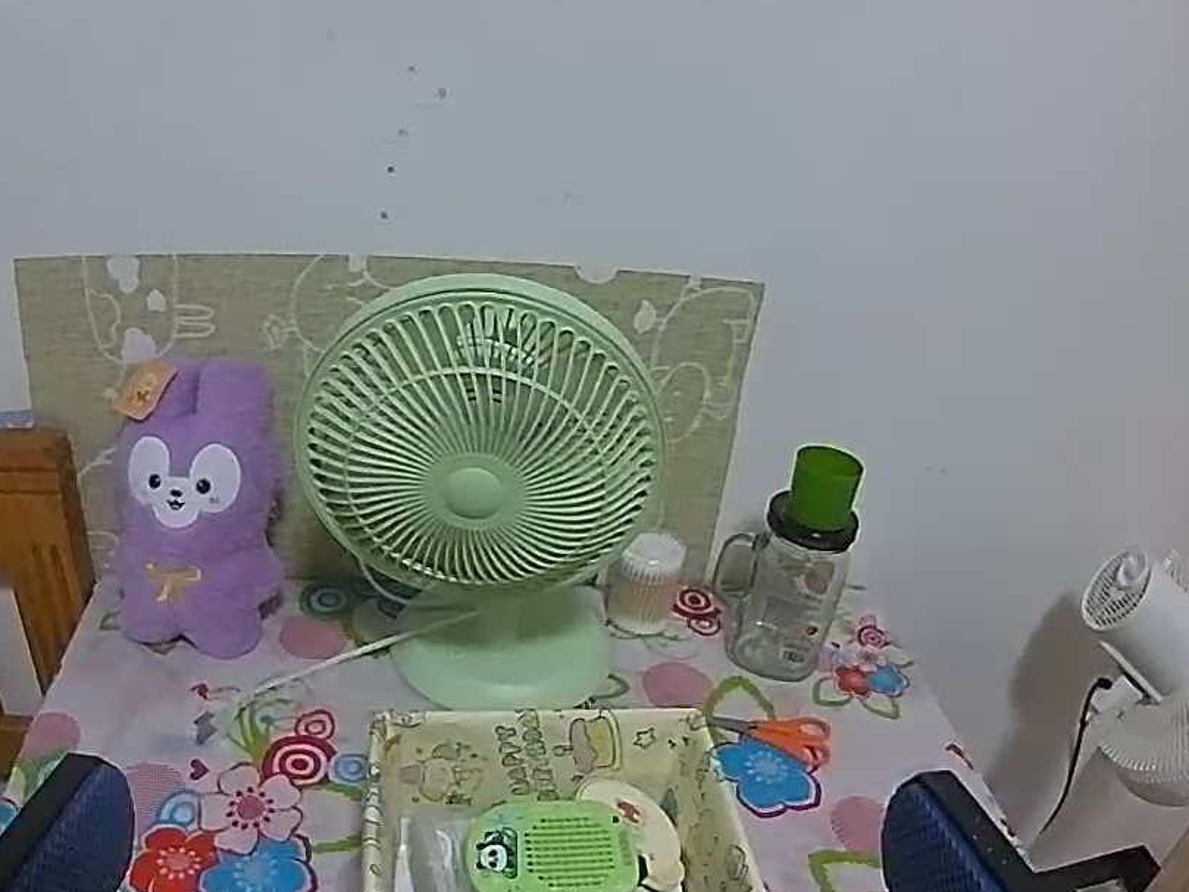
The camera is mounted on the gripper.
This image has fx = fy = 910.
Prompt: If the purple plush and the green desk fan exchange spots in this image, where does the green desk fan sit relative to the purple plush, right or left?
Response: left

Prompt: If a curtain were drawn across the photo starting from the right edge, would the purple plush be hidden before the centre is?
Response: no

